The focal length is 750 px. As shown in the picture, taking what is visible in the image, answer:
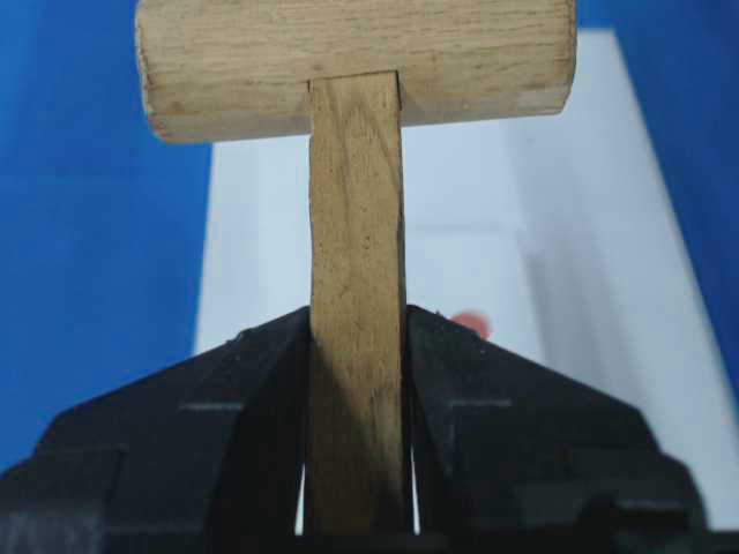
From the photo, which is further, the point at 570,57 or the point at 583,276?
the point at 583,276

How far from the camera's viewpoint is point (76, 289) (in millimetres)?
328

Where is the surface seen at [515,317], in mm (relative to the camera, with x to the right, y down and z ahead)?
(62, 12, 310)

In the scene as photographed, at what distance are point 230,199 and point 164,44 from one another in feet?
0.69

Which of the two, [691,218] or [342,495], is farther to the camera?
[691,218]

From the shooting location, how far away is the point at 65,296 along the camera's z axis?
32.6 centimetres

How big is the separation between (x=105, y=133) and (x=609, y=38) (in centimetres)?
28.9

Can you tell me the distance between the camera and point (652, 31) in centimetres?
44.5

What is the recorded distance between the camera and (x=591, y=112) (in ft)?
1.33

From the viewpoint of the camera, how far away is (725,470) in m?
0.30

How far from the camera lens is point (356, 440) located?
125 mm

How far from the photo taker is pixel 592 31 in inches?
17.42

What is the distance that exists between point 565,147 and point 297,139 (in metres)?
0.14

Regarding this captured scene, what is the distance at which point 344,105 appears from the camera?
0.14 m

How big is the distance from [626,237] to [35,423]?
0.27 meters

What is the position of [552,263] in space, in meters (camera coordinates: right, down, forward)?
(0.087, -0.011, 0.348)

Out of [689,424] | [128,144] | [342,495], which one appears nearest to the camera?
[342,495]

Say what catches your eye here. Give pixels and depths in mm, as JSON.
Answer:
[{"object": "handle", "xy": [355, 289], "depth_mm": 130}]
